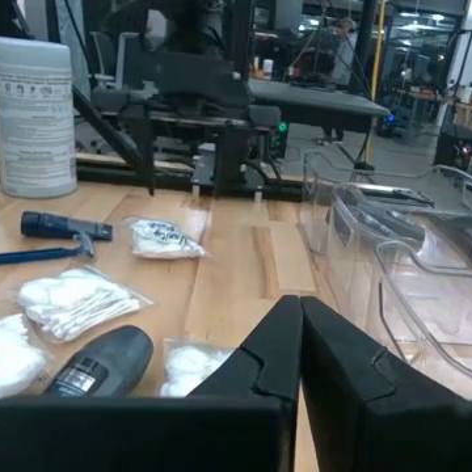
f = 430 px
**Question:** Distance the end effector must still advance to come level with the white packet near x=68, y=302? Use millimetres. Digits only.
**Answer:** 224

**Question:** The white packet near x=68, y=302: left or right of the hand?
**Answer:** left

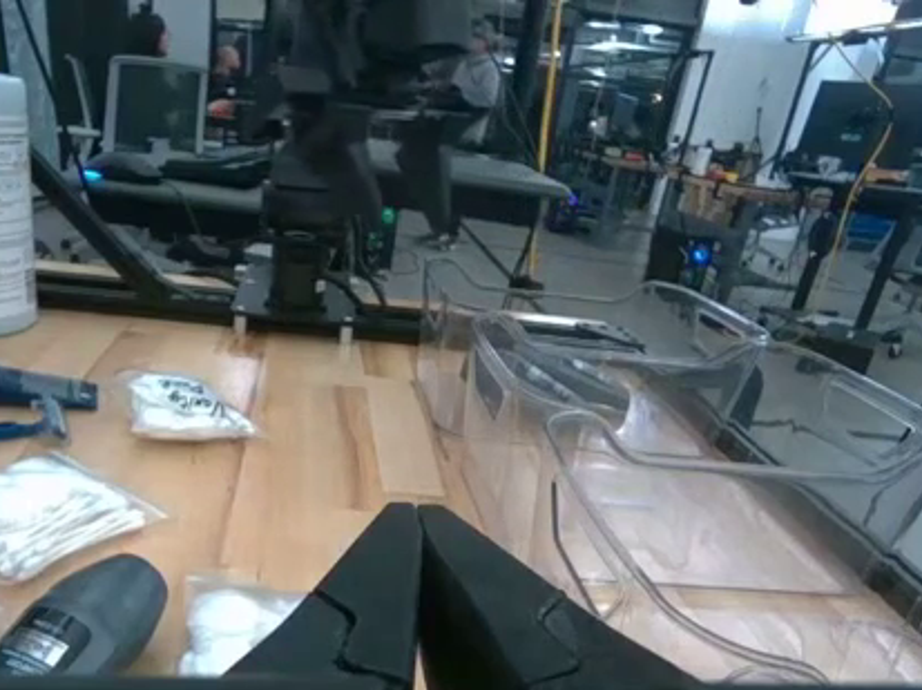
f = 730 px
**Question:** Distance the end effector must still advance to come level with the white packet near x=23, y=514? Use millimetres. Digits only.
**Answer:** 224

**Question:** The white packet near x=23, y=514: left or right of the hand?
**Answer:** left

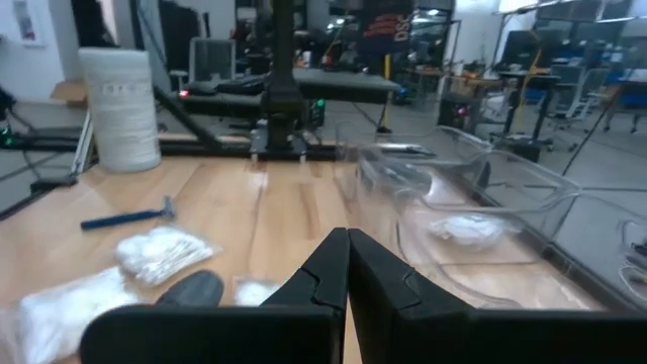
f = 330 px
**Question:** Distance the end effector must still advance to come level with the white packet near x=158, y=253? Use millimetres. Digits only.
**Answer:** 211

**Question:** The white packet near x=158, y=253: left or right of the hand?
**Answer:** left

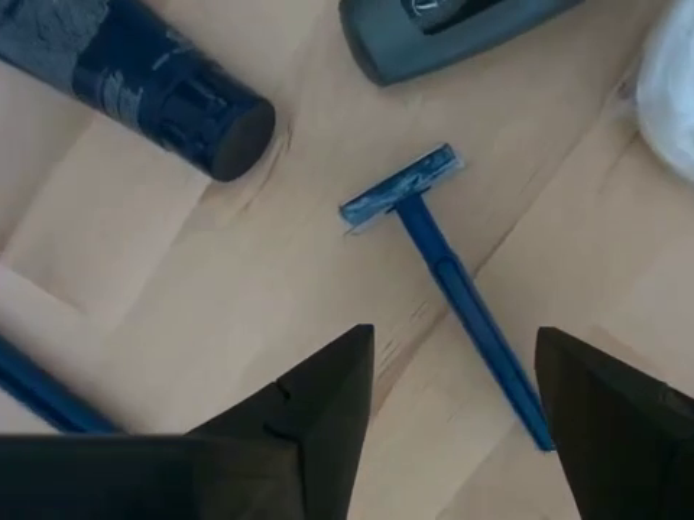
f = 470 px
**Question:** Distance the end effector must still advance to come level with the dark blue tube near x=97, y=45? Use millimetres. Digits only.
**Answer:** 47

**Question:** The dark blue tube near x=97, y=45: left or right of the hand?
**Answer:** left

